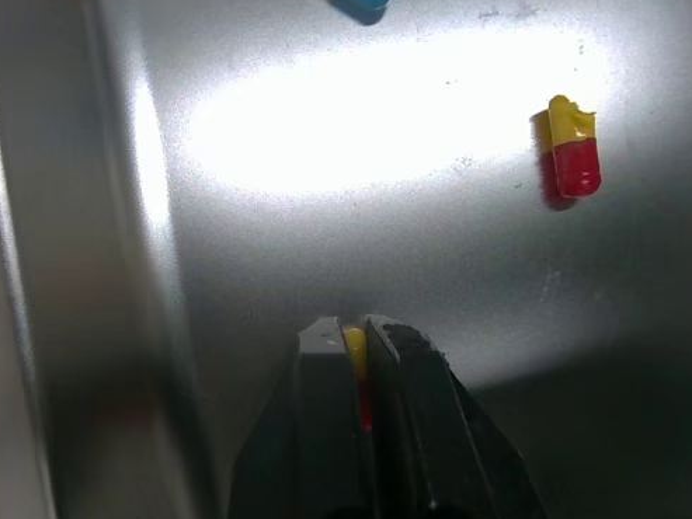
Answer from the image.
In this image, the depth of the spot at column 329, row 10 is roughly 0.115 m.
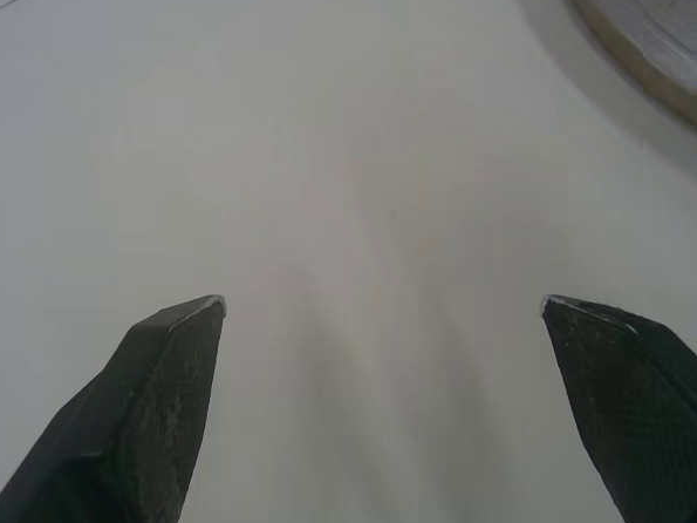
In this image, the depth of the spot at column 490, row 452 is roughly 0.128 m.
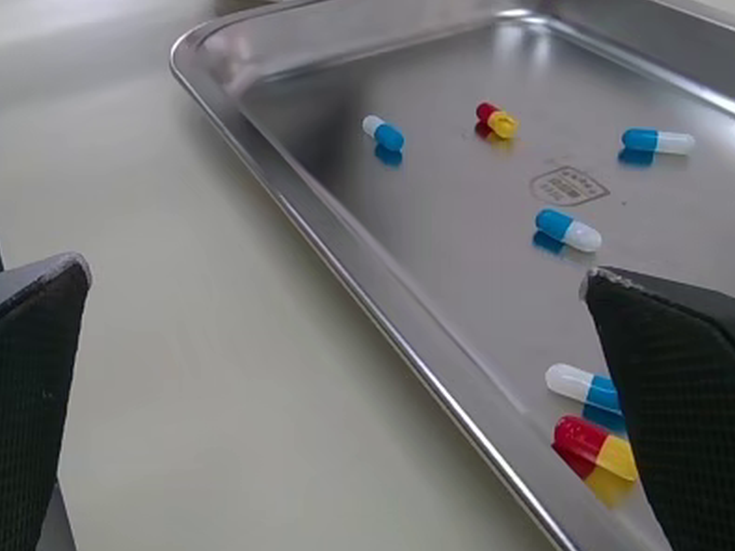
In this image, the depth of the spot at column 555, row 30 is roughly 0.352 m.
